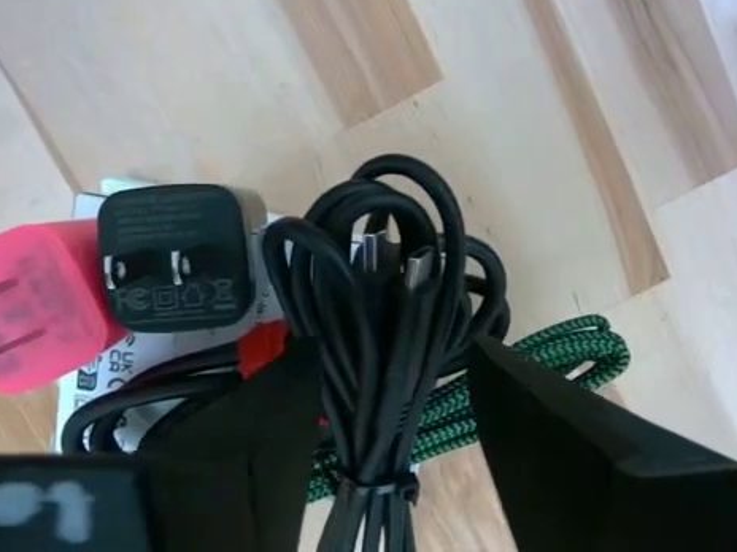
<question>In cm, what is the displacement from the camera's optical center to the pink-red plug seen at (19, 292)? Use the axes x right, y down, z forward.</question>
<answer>(-7.2, 0.5, 11.0)</answer>
